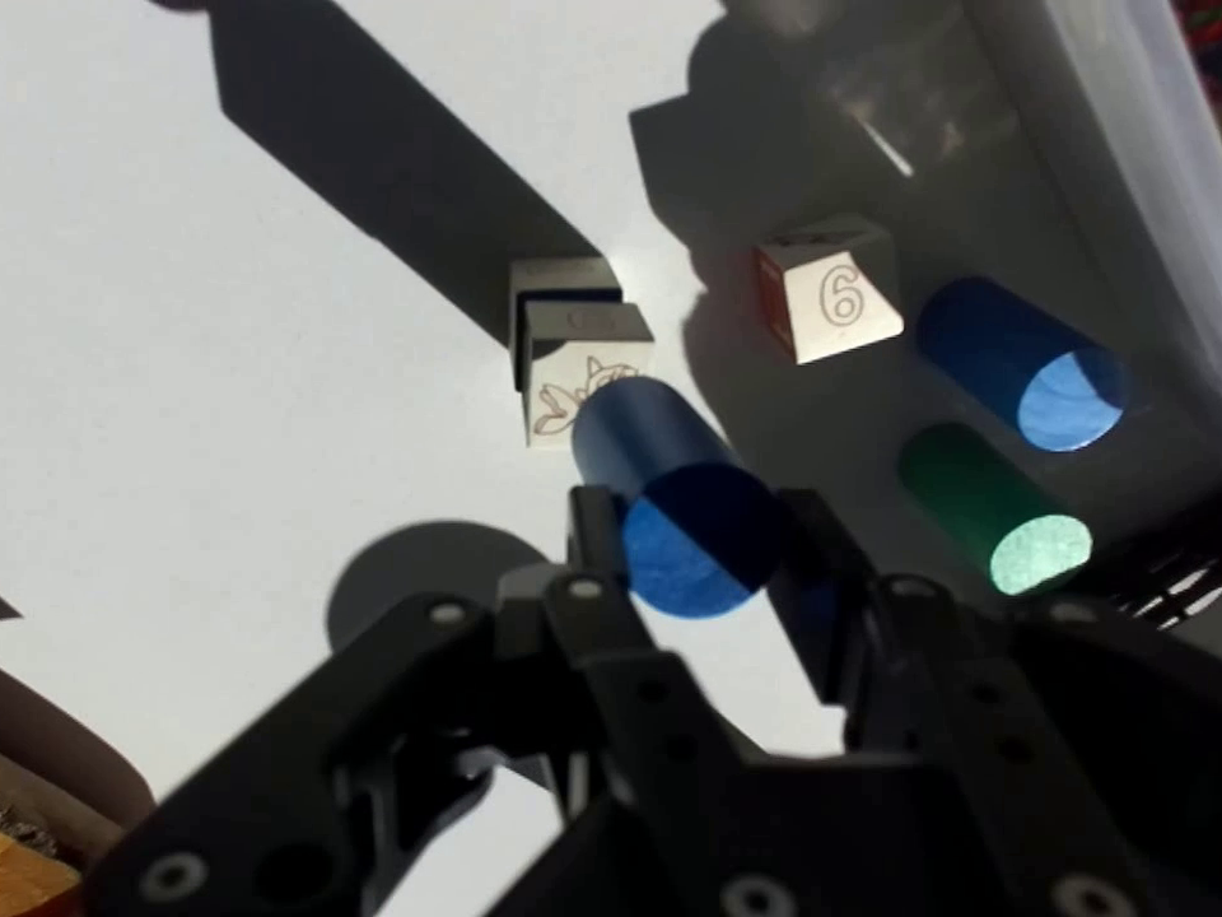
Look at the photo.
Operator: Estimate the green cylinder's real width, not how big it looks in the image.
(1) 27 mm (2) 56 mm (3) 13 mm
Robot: 1
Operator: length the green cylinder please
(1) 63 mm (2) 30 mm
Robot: 1
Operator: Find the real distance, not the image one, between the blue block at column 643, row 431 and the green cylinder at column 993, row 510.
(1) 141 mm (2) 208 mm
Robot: 1
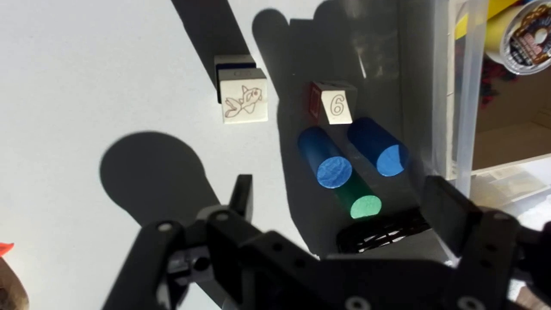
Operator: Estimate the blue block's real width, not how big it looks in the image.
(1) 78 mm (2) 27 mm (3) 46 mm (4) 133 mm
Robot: 2
